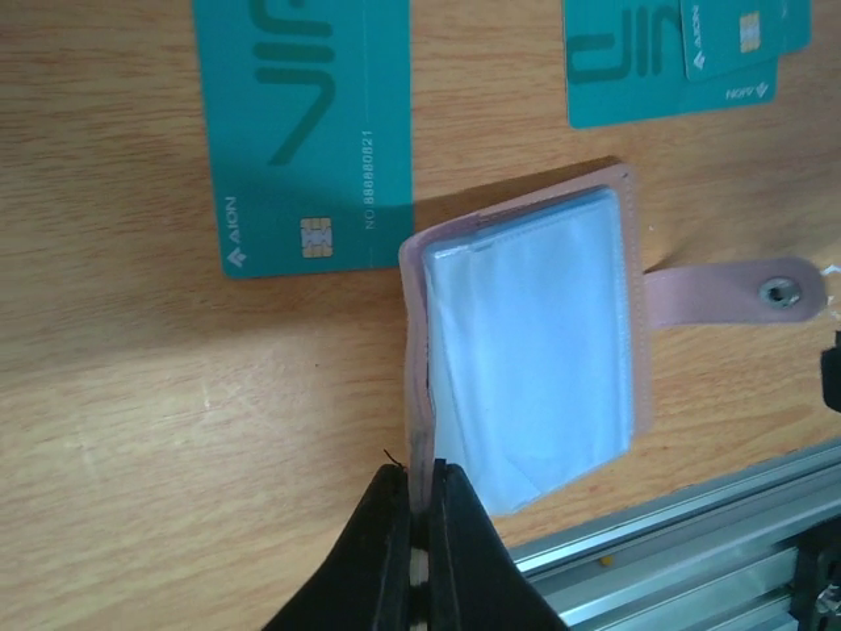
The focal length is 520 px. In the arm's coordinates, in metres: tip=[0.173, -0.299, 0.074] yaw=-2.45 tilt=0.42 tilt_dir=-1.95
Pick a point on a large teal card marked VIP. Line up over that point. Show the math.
Large teal card marked VIP: at (305, 78)
Going straight down, the gripper lands at: (341, 371)
Offset right in the picture ≈ -0.006 m
Offset up in the picture ≈ 0.082 m
Picture right, in the arm's axes = (cos(yaw), sin(yaw)) = (cos(-2.45), sin(-2.45)) = (-0.770, -0.638)
Picture up, in the arm's axes = (-sin(yaw), cos(yaw)) = (0.638, -0.770)
Move = offset right · picture right + offset up · picture up = -0.006 · (-0.770, -0.638) + 0.082 · (0.638, -0.770) = (0.057, -0.059) m
New position = tip + move = (0.173, -0.299) + (0.057, -0.059) = (0.230, -0.358) m
Distance to move = √(0.057² + (-0.059)²) = 0.082 m
Lined up before the move (within 0.02 m)? 0.082 ≥ 0.02, so no
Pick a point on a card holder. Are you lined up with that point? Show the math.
Card holder: at (532, 303)
Going straight down, the gripper lands at: (341, 371)
Offset right in the picture ≈ 0.056 m
Offset up in the picture ≈ 0.020 m
Picture right, in the arm's axes = (cos(yaw), sin(yaw)) = (cos(-2.45), sin(-2.45)) = (-0.770, -0.638)
Picture up, in the arm's axes = (-sin(yaw), cos(yaw)) = (0.638, -0.770)
Move = offset right · picture right + offset up · picture up = 0.056 · (-0.770, -0.638) + 0.020 · (0.638, -0.770) = (-0.030, -0.051) m
New position = tip + move = (0.173, -0.299) + (-0.030, -0.051) = (0.143, -0.350) m
Distance to move = √((-0.030)² + (-0.051)²) = 0.059 m
Lined up (within 0.02 m)? 0.059 ≥ 0.02, so no
